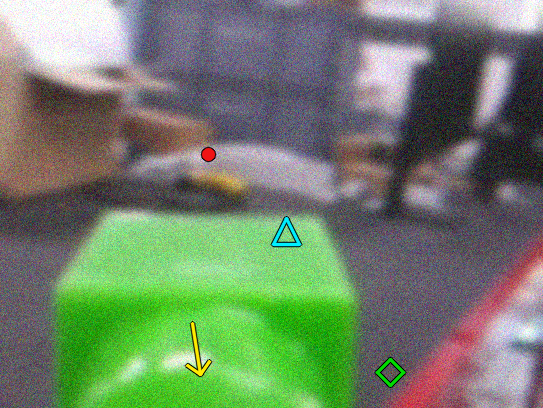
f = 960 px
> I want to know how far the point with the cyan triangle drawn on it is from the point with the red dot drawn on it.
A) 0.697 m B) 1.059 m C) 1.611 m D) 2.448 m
D
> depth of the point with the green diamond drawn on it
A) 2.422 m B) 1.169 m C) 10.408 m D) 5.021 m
B
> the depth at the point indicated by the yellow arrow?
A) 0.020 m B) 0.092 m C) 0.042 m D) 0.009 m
B
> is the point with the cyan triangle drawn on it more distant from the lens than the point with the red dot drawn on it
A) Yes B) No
B
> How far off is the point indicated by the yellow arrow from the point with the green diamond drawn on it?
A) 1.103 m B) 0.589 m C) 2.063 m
A
